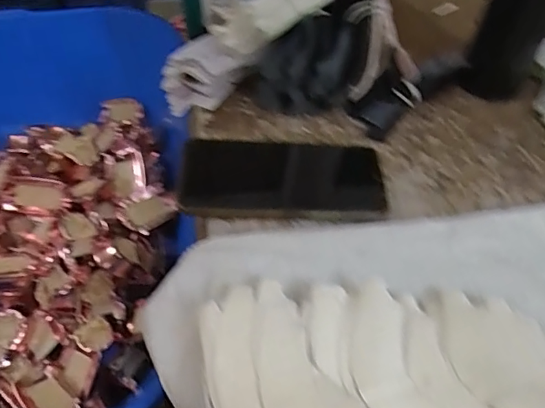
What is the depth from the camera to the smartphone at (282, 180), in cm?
39.9
